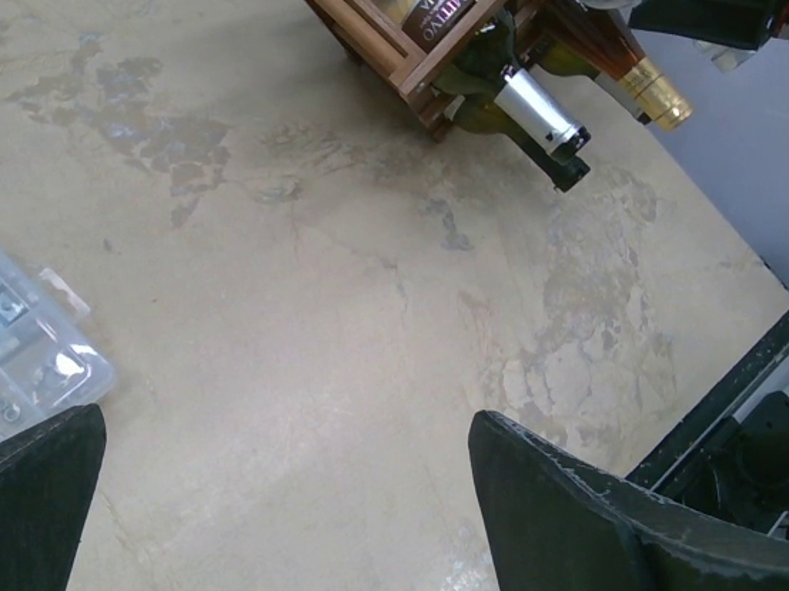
### Give me the side offset to the label seen at (427, 16), measured from the fingertips.
3.2 inches right

### 6 inches forward along the gripper axis — would that still leave it short of the label seen at (427, 16)? Write 1 for yes and 0 for no.
1

